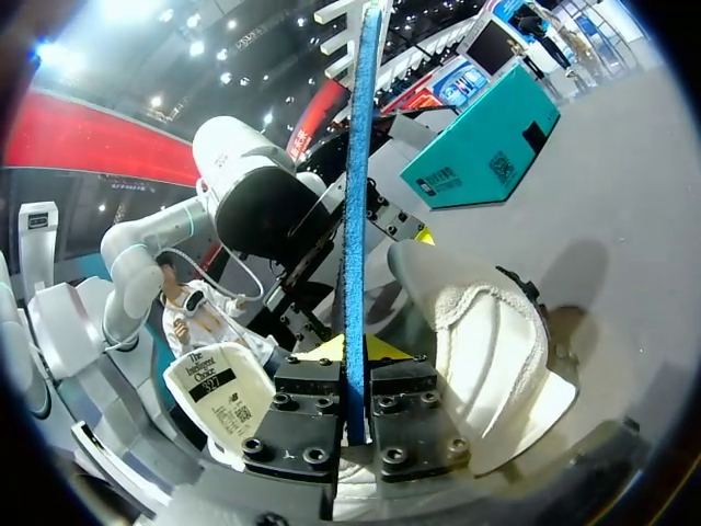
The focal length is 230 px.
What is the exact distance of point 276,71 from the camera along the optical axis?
4.413 m

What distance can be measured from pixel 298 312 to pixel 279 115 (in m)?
7.194

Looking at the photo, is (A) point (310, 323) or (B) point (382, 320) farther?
(B) point (382, 320)

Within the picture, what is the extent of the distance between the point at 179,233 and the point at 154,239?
0.259 feet

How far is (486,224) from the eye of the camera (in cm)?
31.1

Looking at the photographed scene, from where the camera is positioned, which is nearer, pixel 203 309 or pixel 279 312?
pixel 279 312

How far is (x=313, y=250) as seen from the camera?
0.186m

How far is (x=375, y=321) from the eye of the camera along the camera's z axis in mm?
387

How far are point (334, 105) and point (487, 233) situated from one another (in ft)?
23.318

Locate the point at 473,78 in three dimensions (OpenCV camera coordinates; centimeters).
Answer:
(405.1, -586.3, 534.3)

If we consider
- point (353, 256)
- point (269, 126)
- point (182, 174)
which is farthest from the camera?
point (269, 126)

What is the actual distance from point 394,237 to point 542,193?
0.241 metres

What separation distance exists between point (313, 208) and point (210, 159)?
0.153 meters

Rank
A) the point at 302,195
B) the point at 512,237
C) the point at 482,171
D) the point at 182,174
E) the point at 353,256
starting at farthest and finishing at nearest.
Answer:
the point at 182,174
the point at 482,171
the point at 512,237
the point at 302,195
the point at 353,256

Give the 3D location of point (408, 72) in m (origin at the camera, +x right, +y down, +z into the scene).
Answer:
(1.938, -6.344, 6.199)

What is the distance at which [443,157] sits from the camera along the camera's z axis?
1.175 ft

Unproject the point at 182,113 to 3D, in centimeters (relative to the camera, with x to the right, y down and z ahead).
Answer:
(-384.3, -314.9, 344.7)

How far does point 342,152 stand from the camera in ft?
8.616

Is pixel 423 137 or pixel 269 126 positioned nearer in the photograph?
pixel 423 137

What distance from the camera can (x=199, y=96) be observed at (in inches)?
137.04

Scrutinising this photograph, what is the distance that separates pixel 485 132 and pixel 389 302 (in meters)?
0.333

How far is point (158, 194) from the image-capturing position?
4157mm

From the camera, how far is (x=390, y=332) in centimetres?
31.5
